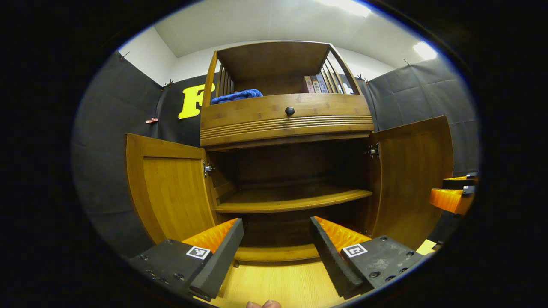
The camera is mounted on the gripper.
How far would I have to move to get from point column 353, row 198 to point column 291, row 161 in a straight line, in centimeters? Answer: 42.1 cm.
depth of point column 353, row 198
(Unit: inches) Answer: 14.1 in.
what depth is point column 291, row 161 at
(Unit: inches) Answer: 28.8 in.
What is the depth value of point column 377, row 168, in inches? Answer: 13.1 in.
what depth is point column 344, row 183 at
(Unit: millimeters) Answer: 538 mm.
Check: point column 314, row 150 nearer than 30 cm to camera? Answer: Nope.
